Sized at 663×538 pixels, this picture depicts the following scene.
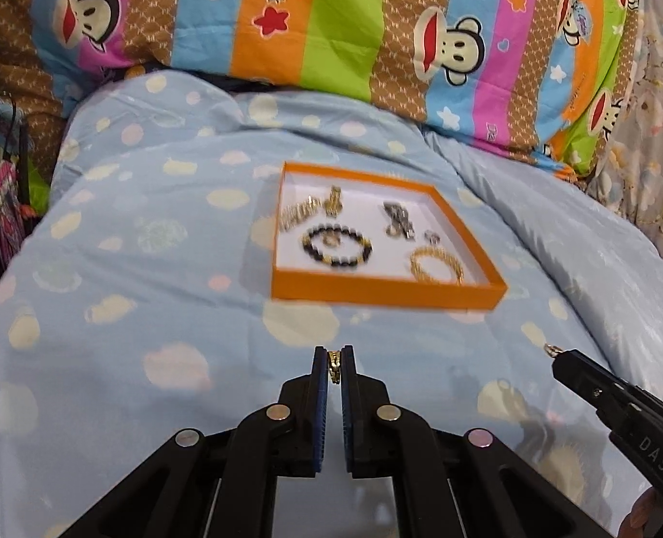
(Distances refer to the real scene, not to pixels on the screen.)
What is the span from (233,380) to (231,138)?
15.23 inches

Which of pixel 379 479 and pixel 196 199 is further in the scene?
pixel 196 199

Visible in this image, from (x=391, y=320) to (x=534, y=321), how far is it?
0.171m

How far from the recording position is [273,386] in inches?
6.54

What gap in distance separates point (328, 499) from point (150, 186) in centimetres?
36.3

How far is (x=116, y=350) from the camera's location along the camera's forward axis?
154mm

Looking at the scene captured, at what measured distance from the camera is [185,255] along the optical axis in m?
0.233

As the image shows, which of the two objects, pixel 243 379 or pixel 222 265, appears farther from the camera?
pixel 222 265

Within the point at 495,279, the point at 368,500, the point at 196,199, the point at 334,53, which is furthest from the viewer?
the point at 334,53

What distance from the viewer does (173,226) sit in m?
0.259

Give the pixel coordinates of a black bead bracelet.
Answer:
[338,250]

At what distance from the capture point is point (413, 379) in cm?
18.5

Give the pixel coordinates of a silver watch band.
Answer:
(399, 218)

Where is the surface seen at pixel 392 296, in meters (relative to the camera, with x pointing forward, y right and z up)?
(0.224, 0.047, -0.021)

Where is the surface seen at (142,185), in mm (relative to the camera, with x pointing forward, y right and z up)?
(303, -233, 105)

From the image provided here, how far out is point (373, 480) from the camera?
130mm

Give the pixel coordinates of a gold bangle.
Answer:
(437, 266)

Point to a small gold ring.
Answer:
(333, 367)

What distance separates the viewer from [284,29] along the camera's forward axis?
0.413m

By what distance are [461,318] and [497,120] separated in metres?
0.661

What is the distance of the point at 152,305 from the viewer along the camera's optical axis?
0.619 feet

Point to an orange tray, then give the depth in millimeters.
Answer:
(382,297), 224 millimeters
